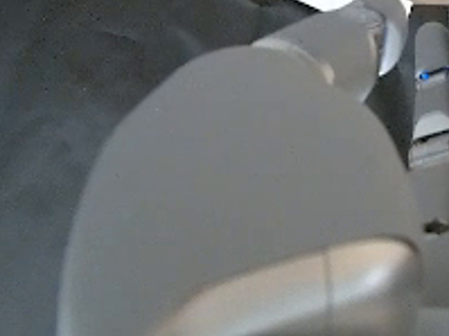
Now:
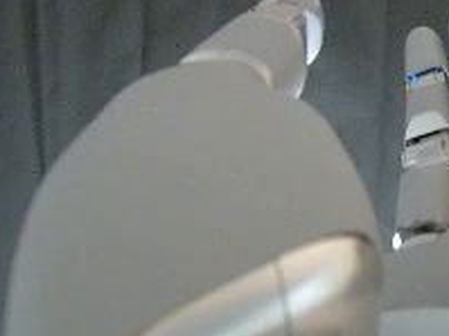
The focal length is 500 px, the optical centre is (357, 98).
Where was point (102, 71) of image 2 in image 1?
out of view
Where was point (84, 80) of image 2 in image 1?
out of view
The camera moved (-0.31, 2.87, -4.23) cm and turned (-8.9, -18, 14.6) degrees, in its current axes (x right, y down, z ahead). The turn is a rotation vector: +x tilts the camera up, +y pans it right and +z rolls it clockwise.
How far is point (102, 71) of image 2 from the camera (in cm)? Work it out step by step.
Match in image 1: out of view, so can't triangulate
Depth ≈ 55.6 cm
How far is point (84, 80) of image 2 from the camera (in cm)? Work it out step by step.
Match in image 1: out of view, so can't triangulate
Depth ≈ 55.2 cm
